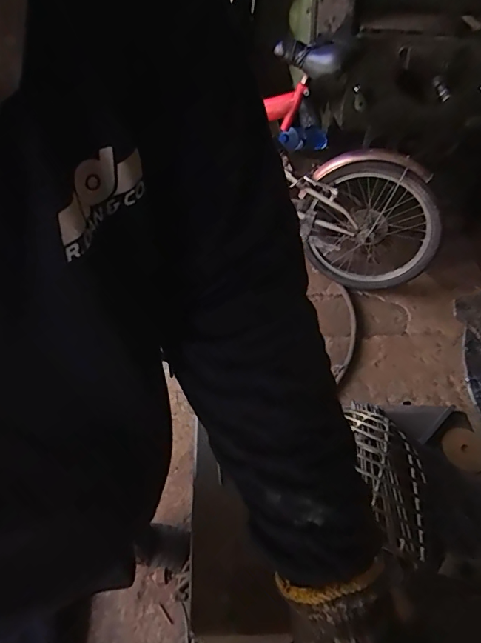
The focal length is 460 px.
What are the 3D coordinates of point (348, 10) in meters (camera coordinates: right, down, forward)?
(0.309, -0.885, 1.271)

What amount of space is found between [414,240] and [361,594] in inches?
56.49

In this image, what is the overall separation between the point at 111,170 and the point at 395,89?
57.27 inches

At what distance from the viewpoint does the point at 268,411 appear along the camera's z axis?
27.2 centimetres

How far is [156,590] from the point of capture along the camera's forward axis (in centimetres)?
110.1

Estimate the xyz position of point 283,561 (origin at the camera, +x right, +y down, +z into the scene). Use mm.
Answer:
(25, 139, 268)

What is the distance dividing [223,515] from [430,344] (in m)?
1.151

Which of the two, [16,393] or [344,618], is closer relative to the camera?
[16,393]

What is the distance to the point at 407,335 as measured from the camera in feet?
5.291

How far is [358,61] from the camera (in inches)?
52.29

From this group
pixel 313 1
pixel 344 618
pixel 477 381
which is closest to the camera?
pixel 344 618

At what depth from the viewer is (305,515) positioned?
10.32 inches

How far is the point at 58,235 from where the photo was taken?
0.594ft

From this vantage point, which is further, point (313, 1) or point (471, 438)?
point (313, 1)

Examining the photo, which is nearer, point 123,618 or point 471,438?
point 471,438

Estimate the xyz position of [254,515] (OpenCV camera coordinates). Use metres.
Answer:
(0.009, 0.120, 0.287)

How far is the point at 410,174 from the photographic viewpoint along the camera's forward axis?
1.368 meters

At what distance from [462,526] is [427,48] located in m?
1.249

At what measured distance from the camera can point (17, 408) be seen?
22.2 centimetres

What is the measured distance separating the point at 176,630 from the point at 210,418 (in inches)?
38.84

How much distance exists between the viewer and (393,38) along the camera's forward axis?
1298 mm

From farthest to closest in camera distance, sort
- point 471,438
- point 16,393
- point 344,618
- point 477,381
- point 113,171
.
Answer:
1. point 471,438
2. point 477,381
3. point 344,618
4. point 16,393
5. point 113,171

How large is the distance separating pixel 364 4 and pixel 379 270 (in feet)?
2.688
